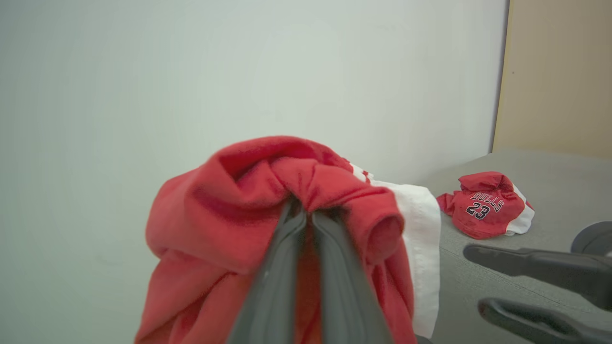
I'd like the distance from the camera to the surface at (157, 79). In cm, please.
About 41.2 centimeters.

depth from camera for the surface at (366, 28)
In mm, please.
I'd say 669 millimeters.

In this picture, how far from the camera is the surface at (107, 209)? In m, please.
Looks like 0.409 meters.

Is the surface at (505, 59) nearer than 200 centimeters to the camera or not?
Yep

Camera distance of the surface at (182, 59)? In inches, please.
16.8 inches, roughly.

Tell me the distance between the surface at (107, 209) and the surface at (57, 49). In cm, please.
Roughly 26.5 centimeters.

